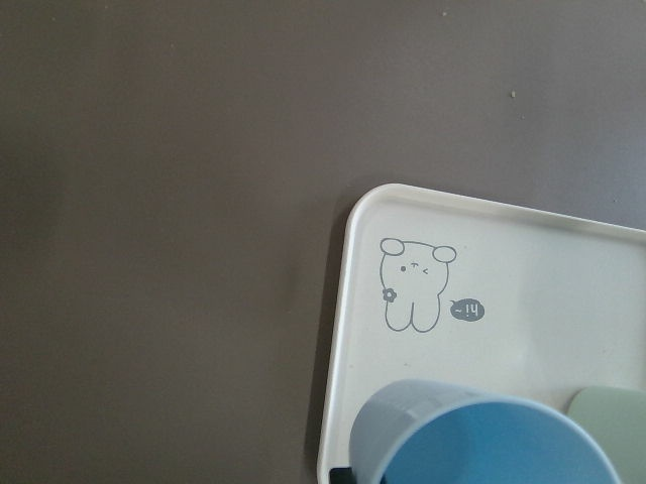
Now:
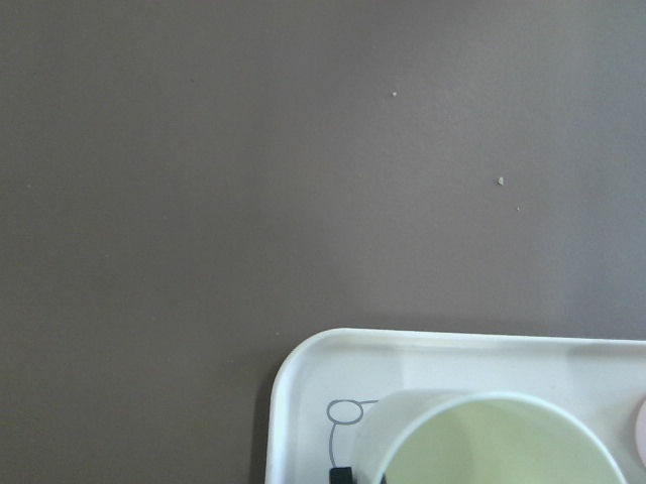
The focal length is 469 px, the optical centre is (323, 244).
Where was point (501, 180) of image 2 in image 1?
[513, 94]
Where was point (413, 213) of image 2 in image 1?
[449, 109]
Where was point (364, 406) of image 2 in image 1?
[405, 244]
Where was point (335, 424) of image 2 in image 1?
[385, 254]
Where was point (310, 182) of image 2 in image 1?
[378, 74]
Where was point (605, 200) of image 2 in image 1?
[583, 120]
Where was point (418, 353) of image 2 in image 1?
[445, 212]
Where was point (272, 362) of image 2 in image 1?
[343, 206]
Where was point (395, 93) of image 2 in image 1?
[444, 13]
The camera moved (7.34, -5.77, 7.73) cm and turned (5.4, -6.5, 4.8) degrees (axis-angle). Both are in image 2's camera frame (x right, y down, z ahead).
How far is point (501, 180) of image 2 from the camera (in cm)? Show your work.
In image 1: (513, 94)
Lens distortion: small
Without the rotation = (513, 94) rotated by (-5.4, 6.5, -4.8) degrees = (560, 117)
Parallax in y = 117 - 180 = -63 px
Pixels from centre = 117 - 244 = -127 px
Depth = (focal length * move down - pixels from centre * move ahead) / parallax = (469 * (-5.77) - (-127) * 7.73) / (-63) = (-2706.13 - (-981.71)) / (-63) = -1724.42 / (-63) = 27.4 cm
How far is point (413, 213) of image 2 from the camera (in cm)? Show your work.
In image 1: (449, 109)
Lens distortion: small
Without the rotation = (449, 109) rotated by (-5.4, 6.5, -4.8) degrees = (494, 139)
Parallax in x = 494 - 413 = 81 px
Pixels from centre = 494 - 323 = 171 px
Depth = (focal length * move right - pixels from centre * move ahead) / parallax = (469 * 7.34 - 171 * 7.73) / 81 = (3442.46 - 1321.83) / 81 = 2120.63 / 81 = 26.2 cm
